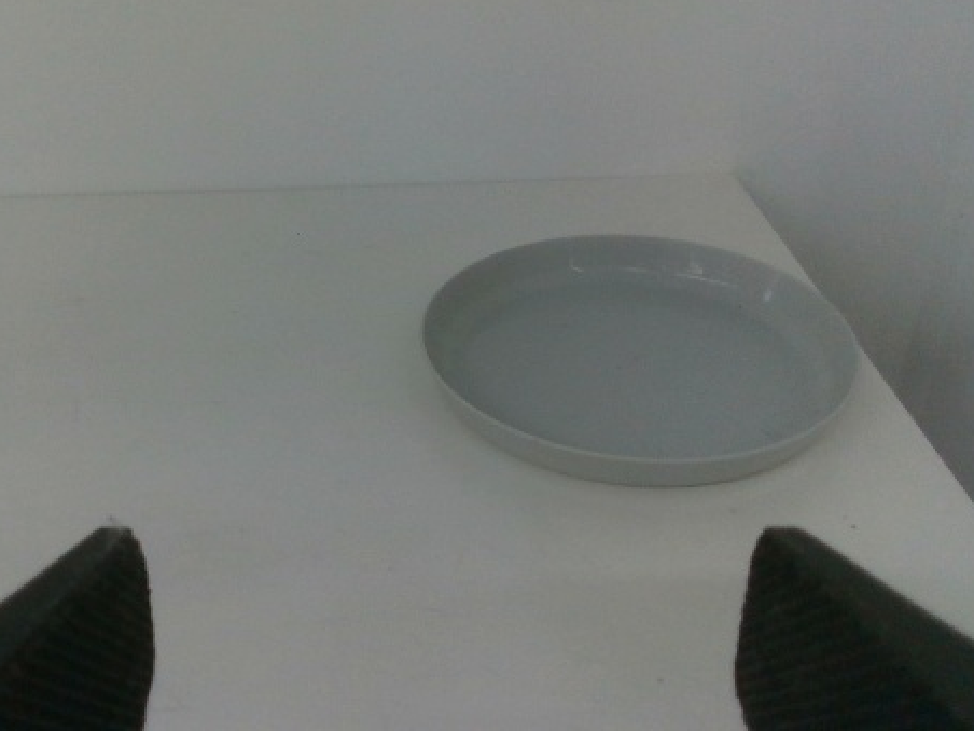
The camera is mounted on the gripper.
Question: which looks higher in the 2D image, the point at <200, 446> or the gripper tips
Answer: The point at <200, 446> is higher in the 2D image.

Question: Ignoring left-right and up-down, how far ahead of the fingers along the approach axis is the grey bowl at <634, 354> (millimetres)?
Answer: Approximately 313 mm.

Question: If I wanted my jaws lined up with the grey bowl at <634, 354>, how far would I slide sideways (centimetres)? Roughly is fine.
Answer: 10 cm to the right, approximately.

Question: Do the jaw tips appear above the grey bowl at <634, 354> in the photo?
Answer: No.

